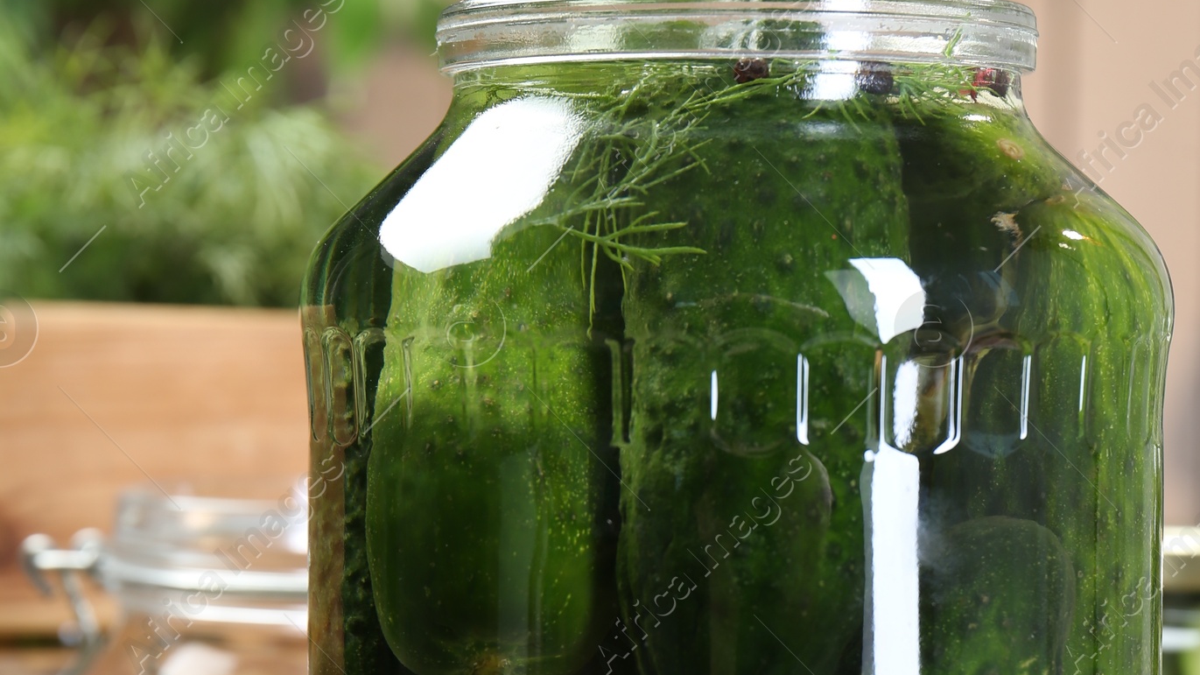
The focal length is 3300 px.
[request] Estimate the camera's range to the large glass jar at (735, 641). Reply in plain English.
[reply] Its depth is about 20.5 inches.
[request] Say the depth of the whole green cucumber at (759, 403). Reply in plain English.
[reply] The camera is 20.6 inches from the whole green cucumber at (759, 403).
